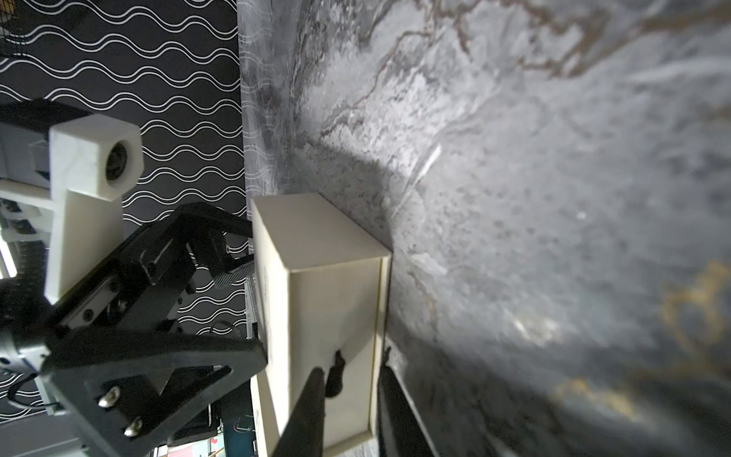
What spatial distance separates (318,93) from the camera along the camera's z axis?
5.82 inches

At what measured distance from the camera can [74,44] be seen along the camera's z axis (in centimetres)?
42.6

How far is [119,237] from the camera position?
174 millimetres

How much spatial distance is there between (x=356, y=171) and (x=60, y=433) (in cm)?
46.6

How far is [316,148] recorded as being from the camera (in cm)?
15.7

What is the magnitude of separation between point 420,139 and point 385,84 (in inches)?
0.99

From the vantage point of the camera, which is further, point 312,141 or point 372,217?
point 312,141

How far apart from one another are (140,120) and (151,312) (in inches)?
18.88

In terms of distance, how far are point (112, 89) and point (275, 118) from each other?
0.43m

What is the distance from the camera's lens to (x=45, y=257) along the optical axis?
0.533ft

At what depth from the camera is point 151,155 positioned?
527mm

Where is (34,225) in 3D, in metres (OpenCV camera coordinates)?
(-0.167, -0.001, 0.142)

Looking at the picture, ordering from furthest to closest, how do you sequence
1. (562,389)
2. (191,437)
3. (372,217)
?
(191,437), (372,217), (562,389)

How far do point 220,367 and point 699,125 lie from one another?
0.553 ft

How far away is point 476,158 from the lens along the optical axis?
0.211ft

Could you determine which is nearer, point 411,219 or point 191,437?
point 411,219

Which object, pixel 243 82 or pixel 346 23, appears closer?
pixel 346 23

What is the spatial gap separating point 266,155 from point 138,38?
377 millimetres

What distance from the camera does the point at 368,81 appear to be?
10.1 cm

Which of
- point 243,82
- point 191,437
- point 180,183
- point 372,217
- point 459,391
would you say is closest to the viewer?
point 459,391

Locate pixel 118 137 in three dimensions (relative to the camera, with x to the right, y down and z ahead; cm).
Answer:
(-11.6, -4.0, 13.2)

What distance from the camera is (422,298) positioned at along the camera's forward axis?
0.09 meters

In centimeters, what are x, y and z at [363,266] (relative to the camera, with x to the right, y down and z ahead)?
(-0.1, 1.1, 9.4)
